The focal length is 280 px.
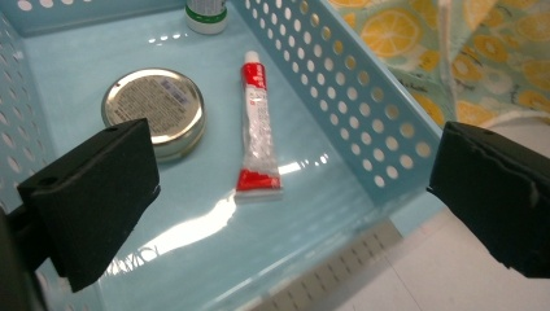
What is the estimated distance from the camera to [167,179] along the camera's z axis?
0.200m

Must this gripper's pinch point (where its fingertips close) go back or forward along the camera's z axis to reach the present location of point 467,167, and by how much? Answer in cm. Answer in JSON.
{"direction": "back", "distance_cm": 3.4}

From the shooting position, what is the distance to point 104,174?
63 millimetres

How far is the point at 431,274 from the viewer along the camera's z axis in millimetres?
206

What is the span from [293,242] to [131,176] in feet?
0.471

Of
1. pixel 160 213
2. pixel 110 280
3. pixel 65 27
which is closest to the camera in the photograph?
pixel 110 280

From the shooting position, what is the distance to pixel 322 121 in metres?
0.239

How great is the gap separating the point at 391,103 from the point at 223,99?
0.438 ft

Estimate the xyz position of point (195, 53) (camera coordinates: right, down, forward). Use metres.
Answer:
(-0.073, -0.093, 0.257)

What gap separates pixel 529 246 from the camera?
0.195ft

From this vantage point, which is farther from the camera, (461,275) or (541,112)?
(541,112)

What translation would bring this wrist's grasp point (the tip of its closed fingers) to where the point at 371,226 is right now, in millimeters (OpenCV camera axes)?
(39, 36, 18)

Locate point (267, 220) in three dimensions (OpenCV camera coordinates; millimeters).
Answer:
(-5, 46, 199)

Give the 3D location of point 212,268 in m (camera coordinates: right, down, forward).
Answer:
(-0.040, 0.072, 0.179)

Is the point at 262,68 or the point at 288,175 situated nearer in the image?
the point at 288,175

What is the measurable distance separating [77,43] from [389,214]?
27.8 centimetres

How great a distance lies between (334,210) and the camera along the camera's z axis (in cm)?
21.1

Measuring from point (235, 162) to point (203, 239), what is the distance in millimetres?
60

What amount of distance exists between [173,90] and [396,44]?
0.198 m

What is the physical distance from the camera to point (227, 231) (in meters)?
0.191

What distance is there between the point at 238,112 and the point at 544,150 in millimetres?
310

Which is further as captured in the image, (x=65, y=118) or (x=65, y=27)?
(x=65, y=27)

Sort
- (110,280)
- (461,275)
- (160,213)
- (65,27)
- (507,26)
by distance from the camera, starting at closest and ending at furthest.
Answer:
(110,280)
(160,213)
(461,275)
(65,27)
(507,26)

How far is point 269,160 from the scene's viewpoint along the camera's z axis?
0.201 metres

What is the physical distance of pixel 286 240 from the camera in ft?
0.641

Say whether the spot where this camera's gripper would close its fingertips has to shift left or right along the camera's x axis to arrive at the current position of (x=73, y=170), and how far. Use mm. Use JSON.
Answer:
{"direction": "left", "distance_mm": 46}

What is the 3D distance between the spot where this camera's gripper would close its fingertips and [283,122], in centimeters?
13.5
